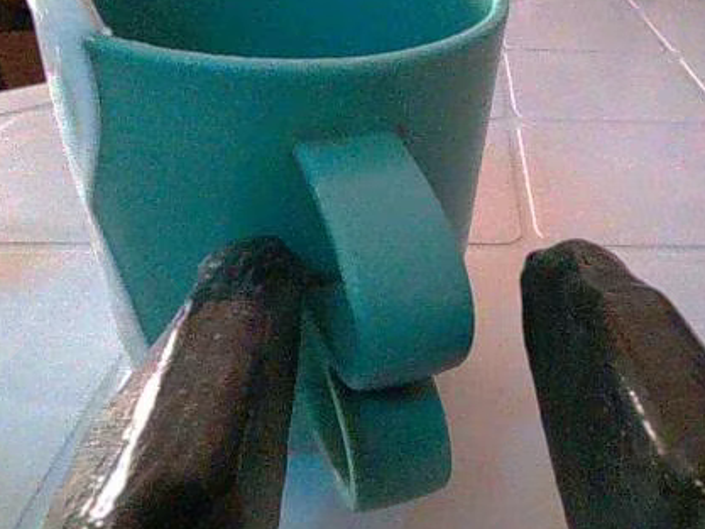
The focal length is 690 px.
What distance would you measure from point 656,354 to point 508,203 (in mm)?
183

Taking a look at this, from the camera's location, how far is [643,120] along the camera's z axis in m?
0.314

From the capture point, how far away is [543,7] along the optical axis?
0.474 meters

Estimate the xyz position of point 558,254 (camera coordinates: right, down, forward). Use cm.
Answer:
(2.9, -0.1, 9.5)

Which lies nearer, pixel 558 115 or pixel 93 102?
pixel 93 102

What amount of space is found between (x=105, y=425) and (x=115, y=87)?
4.6cm

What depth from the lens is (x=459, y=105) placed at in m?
0.109

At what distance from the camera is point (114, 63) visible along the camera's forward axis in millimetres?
88

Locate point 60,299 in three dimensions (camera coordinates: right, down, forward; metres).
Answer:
(-0.082, 0.010, 0.197)

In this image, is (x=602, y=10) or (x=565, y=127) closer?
(x=565, y=127)

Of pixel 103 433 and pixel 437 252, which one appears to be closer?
pixel 103 433

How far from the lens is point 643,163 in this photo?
0.912ft

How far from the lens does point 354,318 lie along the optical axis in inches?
3.04

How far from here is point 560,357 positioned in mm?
86

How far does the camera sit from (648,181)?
266mm

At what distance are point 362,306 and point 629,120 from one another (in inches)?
11.05

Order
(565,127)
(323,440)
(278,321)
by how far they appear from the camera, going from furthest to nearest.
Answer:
(565,127) → (323,440) → (278,321)

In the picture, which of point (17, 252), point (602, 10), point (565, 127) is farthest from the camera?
point (602, 10)

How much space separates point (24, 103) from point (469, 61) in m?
0.257

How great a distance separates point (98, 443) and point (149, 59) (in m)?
0.052

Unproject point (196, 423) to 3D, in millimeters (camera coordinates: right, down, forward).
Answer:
(-14, 14, 62)

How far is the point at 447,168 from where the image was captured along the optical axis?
116 millimetres

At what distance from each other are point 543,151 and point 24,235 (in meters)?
0.197
